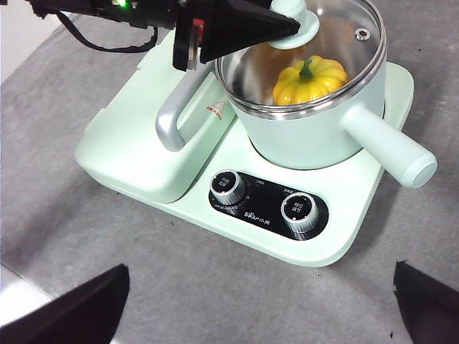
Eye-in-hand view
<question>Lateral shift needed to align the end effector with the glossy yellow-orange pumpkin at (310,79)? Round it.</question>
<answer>Right by 2 inches</answer>
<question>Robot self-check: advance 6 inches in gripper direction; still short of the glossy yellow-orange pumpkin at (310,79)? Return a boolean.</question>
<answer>True</answer>
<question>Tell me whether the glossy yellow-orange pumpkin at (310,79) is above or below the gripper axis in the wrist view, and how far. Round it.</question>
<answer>Up by 2 inches</answer>
